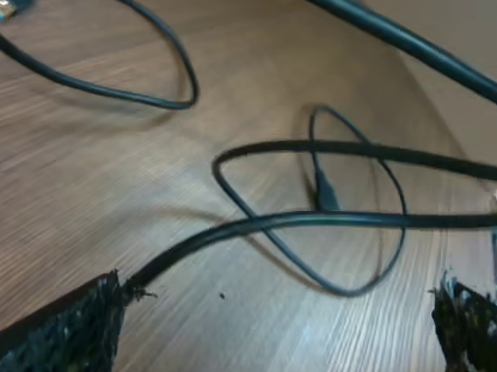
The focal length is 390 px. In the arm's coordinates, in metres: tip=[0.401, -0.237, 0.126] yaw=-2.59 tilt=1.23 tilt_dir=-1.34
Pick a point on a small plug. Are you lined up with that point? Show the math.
Small plug: at (7, 1)
Going straight down, the gripper lands at: (81, 368)
Gap right in the picture ≈ -0.105 m
Gap up in the picture ≈ 0.184 m
Picture right, in the arm's axes = (cos(yaw), sin(yaw)) = (cos(-2.59), sin(-2.59)) = (-0.852, -0.524)
Picture up, in the arm's axes = (-sin(yaw), cos(yaw)) = (0.524, -0.852)
Move = gap right · picture right + gap up · picture up = -0.105 · (-0.852, -0.524) + 0.184 · (0.524, -0.852) = (0.186, -0.102) m
Target = tip + move = (0.401, -0.237) + (0.186, -0.102) = (0.587, -0.339) m
Distance to move = √(0.186² + (-0.102)²) = 0.212 m
Lined up (within 0.02 m)? 0.212 ≥ 0.02, so no
